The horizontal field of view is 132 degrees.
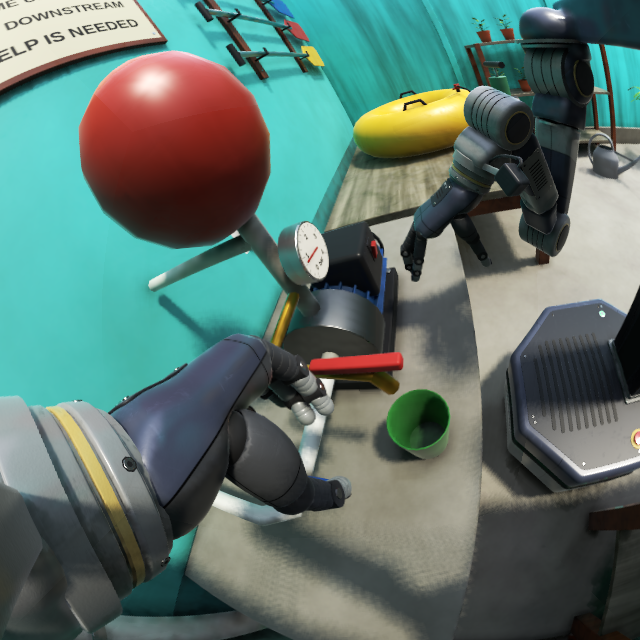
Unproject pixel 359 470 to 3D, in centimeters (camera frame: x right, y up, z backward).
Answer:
(6.1, -23.2, -38.2)

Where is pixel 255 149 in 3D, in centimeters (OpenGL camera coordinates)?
(-5.7, 15.1, -21.0)

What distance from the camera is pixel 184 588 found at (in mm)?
333

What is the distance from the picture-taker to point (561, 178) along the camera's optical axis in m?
0.298

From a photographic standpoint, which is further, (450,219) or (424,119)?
(424,119)

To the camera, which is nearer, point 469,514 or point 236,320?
point 469,514

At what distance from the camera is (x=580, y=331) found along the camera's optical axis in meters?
0.511

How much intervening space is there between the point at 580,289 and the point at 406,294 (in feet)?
3.014

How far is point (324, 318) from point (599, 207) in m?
1.792

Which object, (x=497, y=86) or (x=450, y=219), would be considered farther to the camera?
(x=497, y=86)

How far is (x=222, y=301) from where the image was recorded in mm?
604

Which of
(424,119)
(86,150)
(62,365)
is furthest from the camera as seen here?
(424,119)

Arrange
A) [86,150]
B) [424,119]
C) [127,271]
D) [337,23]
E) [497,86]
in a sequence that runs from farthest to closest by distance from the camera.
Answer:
1. [337,23]
2. [424,119]
3. [497,86]
4. [127,271]
5. [86,150]

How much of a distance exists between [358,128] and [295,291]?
144.1 cm

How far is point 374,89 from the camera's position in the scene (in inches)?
63.53

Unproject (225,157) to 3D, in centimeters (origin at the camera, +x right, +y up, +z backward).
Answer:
(-7.6, 13.0, -18.7)

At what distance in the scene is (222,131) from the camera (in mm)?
175

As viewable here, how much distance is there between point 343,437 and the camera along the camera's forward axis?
1.419 ft

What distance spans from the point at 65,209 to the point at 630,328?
3.709ft

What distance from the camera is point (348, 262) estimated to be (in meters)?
0.400

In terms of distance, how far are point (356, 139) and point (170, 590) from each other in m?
1.976

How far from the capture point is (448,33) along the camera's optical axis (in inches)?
42.17

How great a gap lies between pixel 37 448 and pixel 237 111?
25.1 centimetres
